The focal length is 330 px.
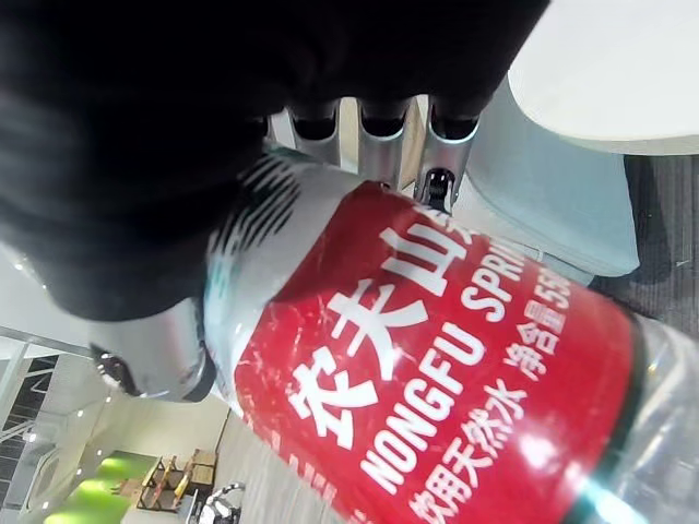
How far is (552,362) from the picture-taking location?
61 mm

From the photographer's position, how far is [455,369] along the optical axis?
6.1 cm

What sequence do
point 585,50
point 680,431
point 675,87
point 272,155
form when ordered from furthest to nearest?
point 585,50, point 675,87, point 272,155, point 680,431

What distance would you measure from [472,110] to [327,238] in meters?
0.053

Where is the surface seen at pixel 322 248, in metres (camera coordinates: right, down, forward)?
(-0.004, -0.005, 0.073)

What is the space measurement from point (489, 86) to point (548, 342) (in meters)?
0.054

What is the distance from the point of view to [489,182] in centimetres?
48.0

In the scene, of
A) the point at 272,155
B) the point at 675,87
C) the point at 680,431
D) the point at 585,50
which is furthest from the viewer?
the point at 585,50

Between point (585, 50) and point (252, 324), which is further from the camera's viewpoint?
point (585, 50)

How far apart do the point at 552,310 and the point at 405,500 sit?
46 mm

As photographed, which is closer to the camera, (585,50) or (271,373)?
(271,373)

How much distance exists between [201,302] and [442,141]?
0.088 metres

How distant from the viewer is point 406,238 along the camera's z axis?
0.073 metres

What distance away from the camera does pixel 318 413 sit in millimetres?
67

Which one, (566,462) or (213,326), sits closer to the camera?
(566,462)

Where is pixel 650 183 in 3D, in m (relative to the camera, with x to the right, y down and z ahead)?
(0.662, -0.187, 0.700)

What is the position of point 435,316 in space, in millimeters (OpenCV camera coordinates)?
(19, 9, 65)

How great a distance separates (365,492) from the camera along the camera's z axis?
65 mm

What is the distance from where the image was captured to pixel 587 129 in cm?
21.2

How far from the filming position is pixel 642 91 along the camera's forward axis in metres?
0.181

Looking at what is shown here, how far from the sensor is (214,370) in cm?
8.7

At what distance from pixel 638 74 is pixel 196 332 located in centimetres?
26.3
